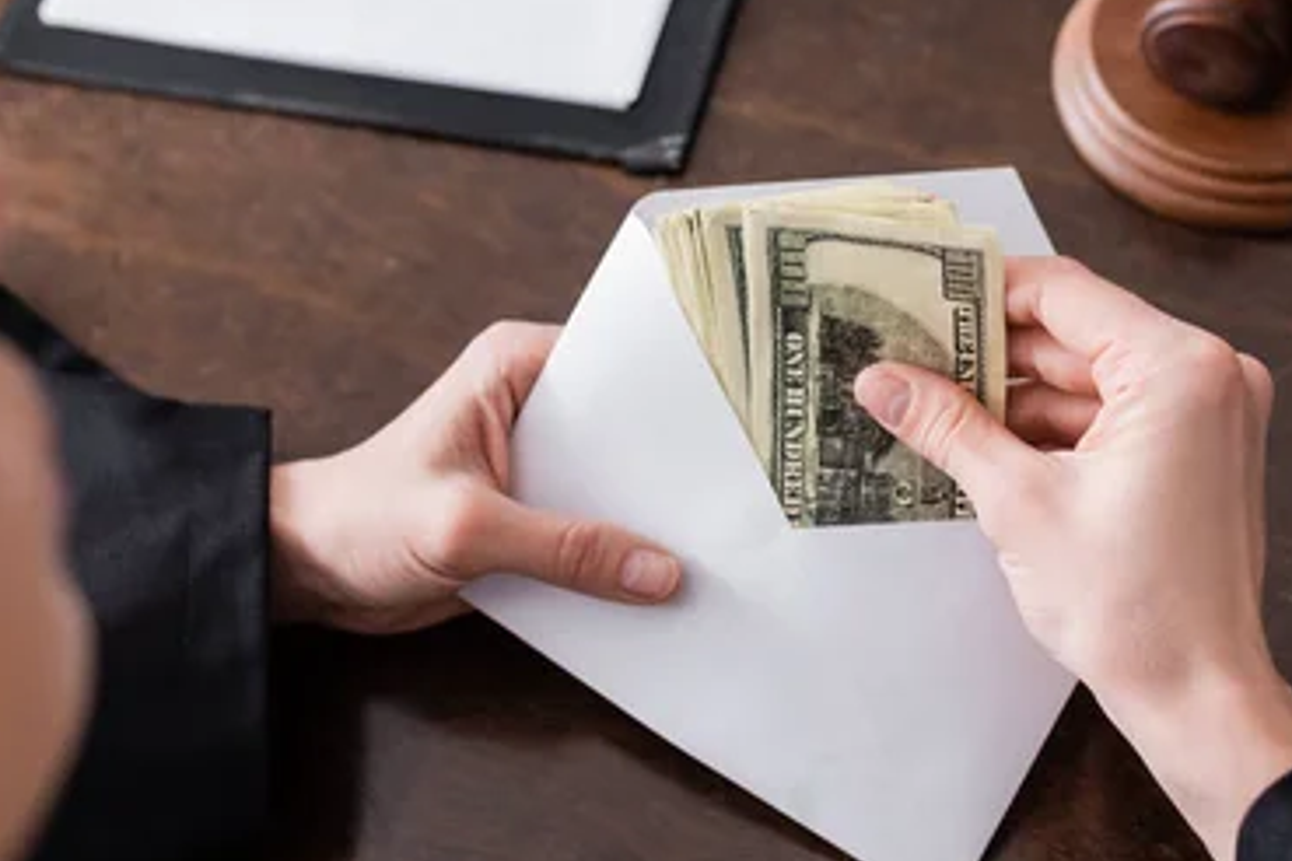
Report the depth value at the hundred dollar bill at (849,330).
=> Roughly 87 centimeters from the viewpoint.
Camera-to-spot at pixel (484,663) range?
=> Approximately 87 centimeters.
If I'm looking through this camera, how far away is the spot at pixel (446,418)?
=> About 87 centimeters from the camera.
